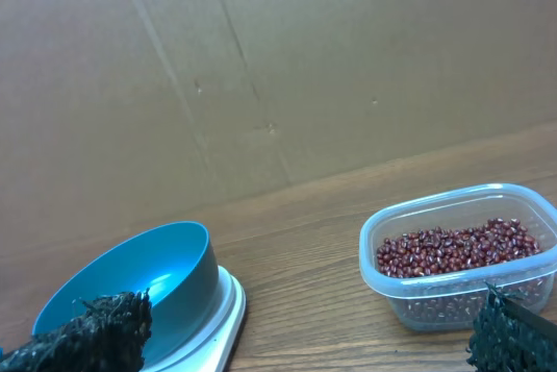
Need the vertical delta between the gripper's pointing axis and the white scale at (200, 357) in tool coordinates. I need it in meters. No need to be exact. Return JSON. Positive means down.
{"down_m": 0.20}

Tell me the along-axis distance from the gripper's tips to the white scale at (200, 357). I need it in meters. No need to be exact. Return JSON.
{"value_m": 0.14}

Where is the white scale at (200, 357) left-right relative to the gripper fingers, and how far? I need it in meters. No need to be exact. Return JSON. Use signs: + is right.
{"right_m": -0.11}

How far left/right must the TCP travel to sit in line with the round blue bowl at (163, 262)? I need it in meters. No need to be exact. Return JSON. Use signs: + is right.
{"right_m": -0.19}

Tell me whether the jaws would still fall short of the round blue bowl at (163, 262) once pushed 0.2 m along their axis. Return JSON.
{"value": true}

